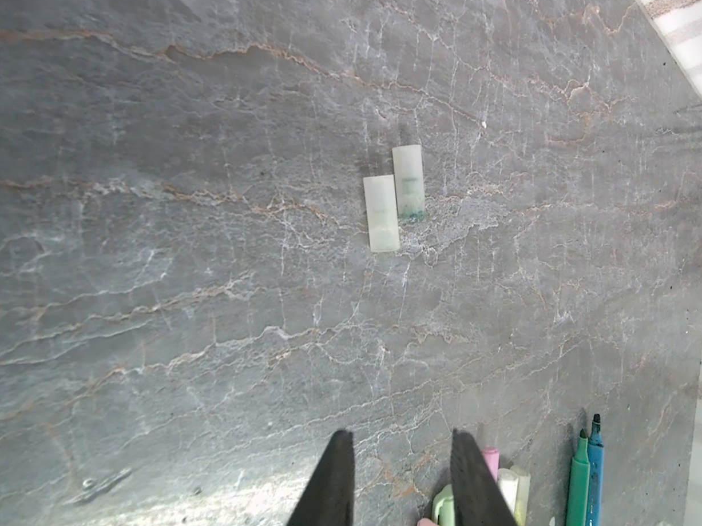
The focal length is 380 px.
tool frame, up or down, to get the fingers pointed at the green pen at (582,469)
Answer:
down
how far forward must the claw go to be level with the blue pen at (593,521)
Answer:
14 cm
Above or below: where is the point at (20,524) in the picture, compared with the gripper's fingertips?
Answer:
below
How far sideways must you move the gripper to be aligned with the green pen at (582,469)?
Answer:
16 cm to the right
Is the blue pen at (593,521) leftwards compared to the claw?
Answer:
no
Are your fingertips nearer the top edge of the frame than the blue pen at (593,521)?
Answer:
yes
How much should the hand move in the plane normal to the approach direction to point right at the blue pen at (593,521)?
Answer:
17 cm to the right / 29 cm down
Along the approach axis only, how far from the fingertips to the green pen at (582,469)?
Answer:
15 cm
